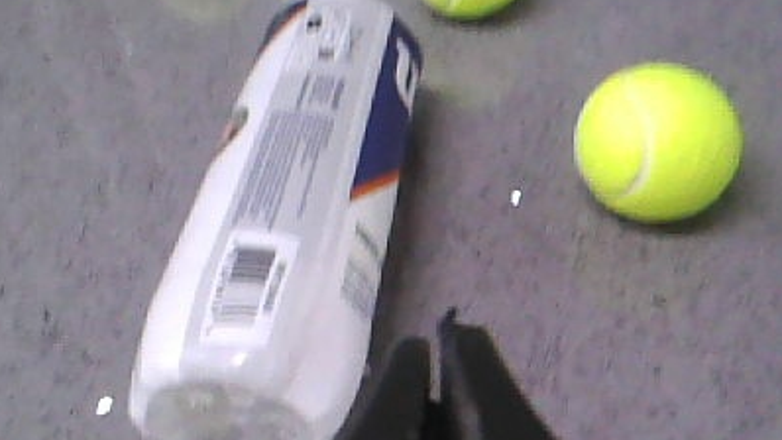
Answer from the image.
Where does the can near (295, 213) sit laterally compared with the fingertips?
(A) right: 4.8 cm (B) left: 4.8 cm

B

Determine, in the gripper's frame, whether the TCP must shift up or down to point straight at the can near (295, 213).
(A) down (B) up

A

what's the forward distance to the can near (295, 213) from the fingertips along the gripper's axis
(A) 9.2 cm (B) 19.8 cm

B

